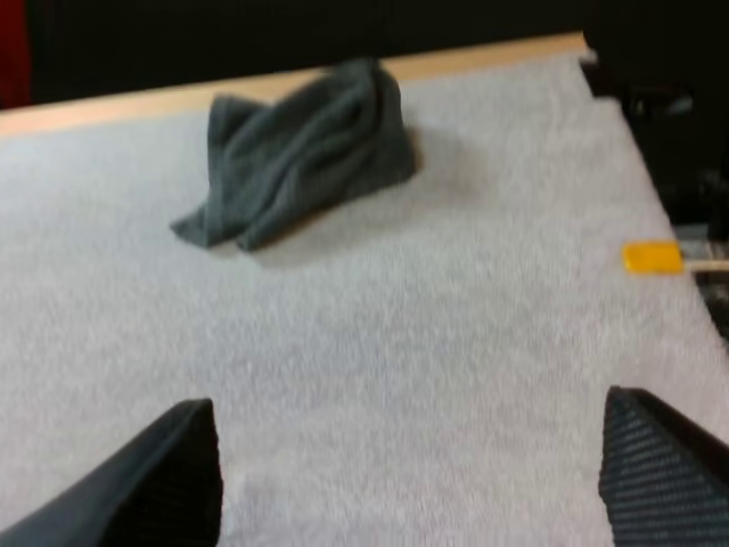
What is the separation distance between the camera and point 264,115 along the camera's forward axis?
570mm

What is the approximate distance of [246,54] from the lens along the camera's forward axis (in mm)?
1167

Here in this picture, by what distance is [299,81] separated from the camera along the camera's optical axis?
703mm

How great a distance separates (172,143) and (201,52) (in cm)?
60.2

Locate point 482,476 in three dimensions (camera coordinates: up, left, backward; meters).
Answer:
(-0.098, -0.055, -0.353)

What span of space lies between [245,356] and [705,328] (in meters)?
0.274

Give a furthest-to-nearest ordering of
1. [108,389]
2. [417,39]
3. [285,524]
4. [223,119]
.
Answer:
[417,39] → [223,119] → [108,389] → [285,524]

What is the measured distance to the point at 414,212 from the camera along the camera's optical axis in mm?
520

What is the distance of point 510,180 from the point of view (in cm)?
52.8

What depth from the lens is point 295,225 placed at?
53.3 cm

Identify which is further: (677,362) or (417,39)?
(417,39)

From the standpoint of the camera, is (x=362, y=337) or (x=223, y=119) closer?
(x=362, y=337)

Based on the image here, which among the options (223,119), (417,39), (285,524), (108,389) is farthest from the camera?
(417,39)

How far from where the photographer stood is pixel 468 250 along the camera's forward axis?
0.479 meters

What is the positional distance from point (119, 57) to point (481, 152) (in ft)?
3.003

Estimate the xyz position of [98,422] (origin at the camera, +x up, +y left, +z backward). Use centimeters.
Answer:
(-8.4, 16.7, -42.5)

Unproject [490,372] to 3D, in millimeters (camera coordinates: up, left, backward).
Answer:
(-51, -68, -400)

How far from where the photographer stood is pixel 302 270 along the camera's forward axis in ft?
1.621

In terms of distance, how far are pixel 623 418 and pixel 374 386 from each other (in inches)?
11.98

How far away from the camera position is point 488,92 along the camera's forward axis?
2.056ft

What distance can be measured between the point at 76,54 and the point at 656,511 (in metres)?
1.375

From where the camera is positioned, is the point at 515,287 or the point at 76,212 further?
the point at 76,212
